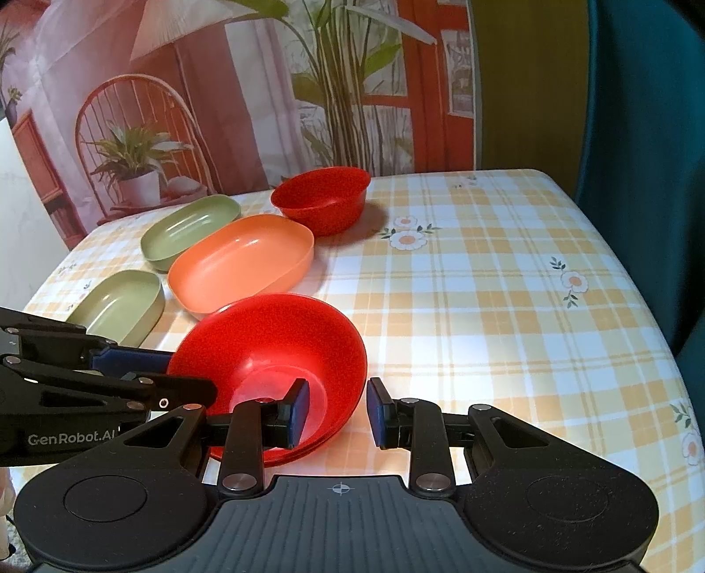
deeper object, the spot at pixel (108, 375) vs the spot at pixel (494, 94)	The spot at pixel (494, 94)
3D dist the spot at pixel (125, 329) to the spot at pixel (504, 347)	37.5 cm
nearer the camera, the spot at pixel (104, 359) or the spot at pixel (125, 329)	The spot at pixel (104, 359)
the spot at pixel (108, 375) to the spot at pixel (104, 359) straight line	1.0 cm
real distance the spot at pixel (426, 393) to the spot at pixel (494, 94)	49.3 cm
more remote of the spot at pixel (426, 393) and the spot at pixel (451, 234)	The spot at pixel (451, 234)
